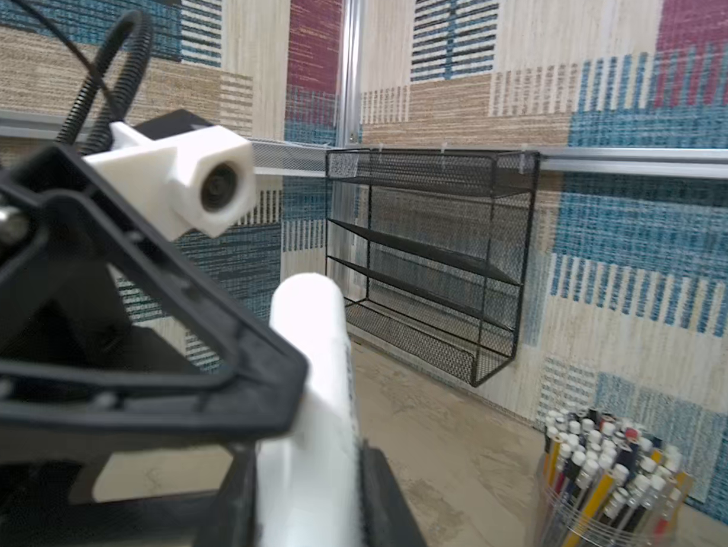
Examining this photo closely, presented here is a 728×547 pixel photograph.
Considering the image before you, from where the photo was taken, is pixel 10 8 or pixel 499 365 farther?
pixel 499 365

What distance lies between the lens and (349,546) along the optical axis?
7.4 cm

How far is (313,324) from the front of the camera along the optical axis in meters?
0.10

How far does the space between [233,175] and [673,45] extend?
0.59m

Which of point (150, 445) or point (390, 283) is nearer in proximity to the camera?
point (150, 445)

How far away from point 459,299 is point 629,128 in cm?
33.3

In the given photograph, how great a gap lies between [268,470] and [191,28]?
2.296 ft

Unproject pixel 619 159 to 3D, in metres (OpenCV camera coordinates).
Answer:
(0.310, -0.134, 0.540)

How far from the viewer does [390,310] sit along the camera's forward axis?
84.2cm

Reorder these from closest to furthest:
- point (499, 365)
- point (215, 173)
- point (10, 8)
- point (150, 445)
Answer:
point (150, 445) < point (215, 173) < point (10, 8) < point (499, 365)

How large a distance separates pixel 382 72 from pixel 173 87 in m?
0.41

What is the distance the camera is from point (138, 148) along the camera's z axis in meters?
0.14

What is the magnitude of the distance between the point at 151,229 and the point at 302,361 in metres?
0.04

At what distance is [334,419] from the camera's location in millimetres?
88

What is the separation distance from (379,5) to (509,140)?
37.8 centimetres

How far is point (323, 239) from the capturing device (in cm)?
89.8

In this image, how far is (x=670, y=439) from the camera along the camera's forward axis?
587 millimetres

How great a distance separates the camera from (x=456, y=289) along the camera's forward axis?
747 mm

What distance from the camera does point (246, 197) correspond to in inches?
6.83

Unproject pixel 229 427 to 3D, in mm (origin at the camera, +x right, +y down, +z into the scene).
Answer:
(-22, 23, 64)

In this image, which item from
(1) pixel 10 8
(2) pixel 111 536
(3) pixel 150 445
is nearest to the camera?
(3) pixel 150 445

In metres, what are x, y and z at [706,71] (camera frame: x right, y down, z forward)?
(0.384, -0.217, 0.506)
